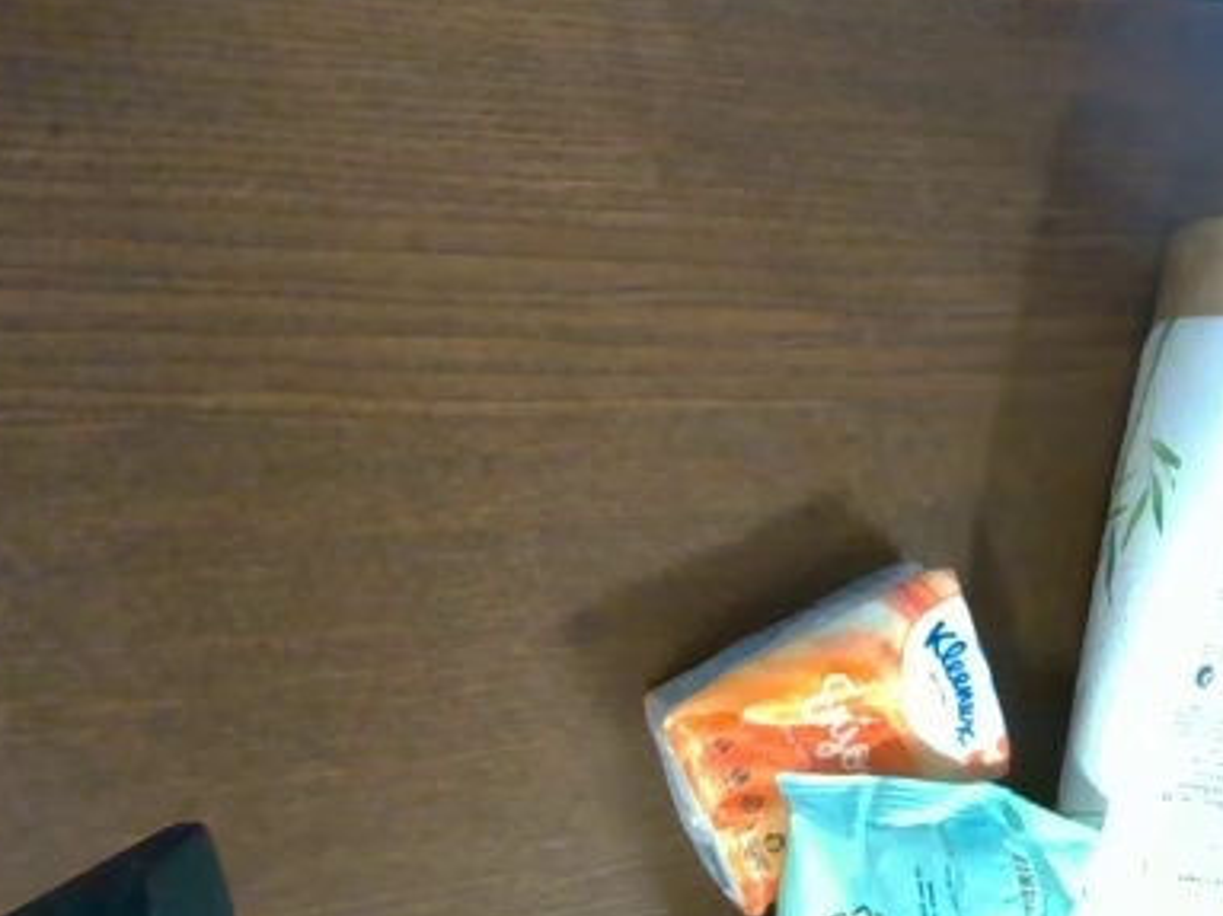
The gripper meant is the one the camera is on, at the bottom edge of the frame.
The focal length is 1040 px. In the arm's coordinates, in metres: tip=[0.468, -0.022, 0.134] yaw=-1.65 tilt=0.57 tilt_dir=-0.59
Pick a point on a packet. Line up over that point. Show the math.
Packet: pixel (854, 694)
Spot straight below the gripper: (550, 677)
Error right in the image ≈ 0.061 m
Error up in the image ≈ -0.002 m
Image right, in the arm's axes = (cos(yaw), sin(yaw)) = (cos(-1.65), sin(-1.65)) = (-0.079, -0.997)
Image up, in the arm's axes = (-sin(yaw), cos(yaw)) = (0.997, -0.079)
Move = error right * image right + error up * image up = 0.061 * (-0.079, -0.997) + (-0.002) * (0.997, -0.079) = (-0.007, -0.061) m
New position = tip + move = (0.468, -0.022) + (-0.007, -0.061) = (0.461, -0.083) m
Length of the move = sqrt((-0.007)^2 + (-0.061)^2) = 0.061 m
Lined up to begin with (within 0.02 m)? 0.061 >= 0.02, so no
